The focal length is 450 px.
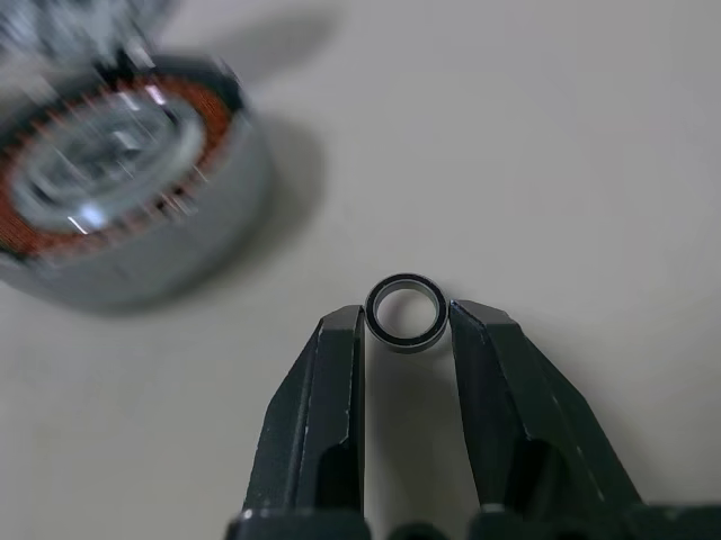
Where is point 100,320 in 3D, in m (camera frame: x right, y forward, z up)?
(-0.078, 0.135, -0.016)

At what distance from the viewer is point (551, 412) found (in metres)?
0.06

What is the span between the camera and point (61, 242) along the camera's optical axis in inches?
4.68

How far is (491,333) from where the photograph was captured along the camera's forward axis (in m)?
0.08

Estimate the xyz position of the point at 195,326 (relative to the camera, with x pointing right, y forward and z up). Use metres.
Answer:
(-0.046, 0.129, -0.017)

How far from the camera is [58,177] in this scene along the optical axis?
135 millimetres

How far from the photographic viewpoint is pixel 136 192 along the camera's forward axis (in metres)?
0.13

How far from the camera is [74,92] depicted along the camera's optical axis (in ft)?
0.52

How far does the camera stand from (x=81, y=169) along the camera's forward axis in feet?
0.45

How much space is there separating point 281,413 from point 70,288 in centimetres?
8.6

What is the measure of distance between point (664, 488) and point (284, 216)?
0.399 feet

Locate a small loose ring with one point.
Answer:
(404, 312)

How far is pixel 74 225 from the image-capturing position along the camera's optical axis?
0.12 m

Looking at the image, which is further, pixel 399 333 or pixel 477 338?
pixel 399 333

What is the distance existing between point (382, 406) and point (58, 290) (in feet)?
0.30

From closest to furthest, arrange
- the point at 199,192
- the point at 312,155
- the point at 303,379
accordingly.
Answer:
the point at 303,379, the point at 199,192, the point at 312,155

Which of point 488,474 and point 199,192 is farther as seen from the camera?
point 199,192

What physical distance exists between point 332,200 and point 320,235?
0.01 m
